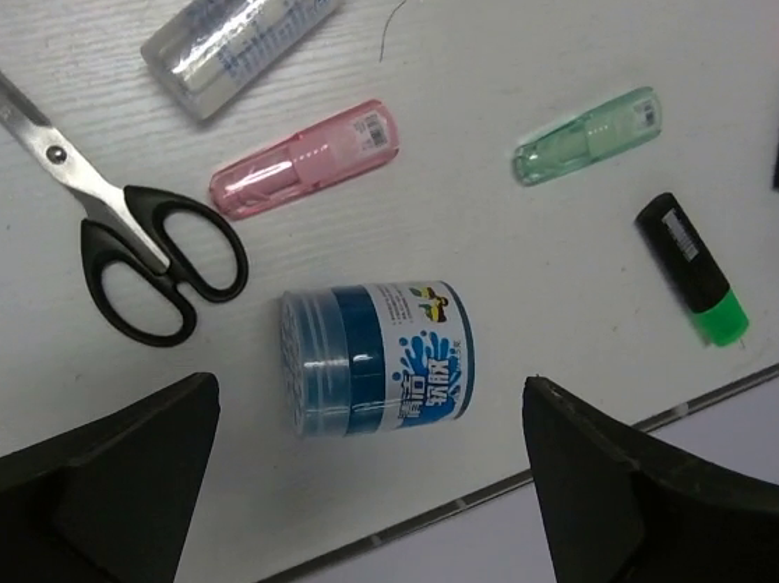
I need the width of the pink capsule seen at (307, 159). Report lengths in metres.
0.025
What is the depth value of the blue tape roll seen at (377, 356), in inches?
8.3
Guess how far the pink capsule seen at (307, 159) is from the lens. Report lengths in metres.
0.234
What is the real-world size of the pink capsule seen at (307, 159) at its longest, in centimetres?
8.5
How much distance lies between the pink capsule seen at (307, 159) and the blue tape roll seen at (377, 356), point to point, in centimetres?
9.1
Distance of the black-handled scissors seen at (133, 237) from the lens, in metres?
0.225
